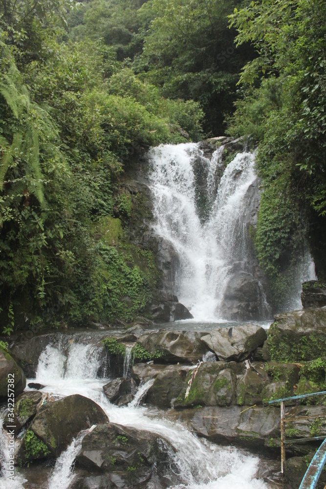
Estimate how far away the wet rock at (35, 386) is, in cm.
678.5
